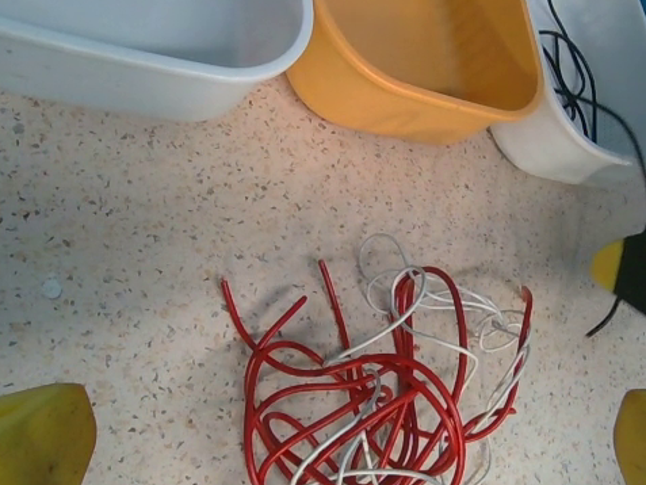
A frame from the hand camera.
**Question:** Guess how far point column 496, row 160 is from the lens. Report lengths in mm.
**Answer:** The distance from the camera to point column 496, row 160 is 376 mm.

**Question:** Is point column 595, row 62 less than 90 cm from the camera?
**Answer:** yes

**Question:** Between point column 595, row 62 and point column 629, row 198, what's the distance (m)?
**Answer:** The direct distance between point column 595, row 62 and point column 629, row 198 works out to 0.127 m.

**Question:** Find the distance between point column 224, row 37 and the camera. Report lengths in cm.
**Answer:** From where the picture was taken, point column 224, row 37 is about 28.7 cm away.

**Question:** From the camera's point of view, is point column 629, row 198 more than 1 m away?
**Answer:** no

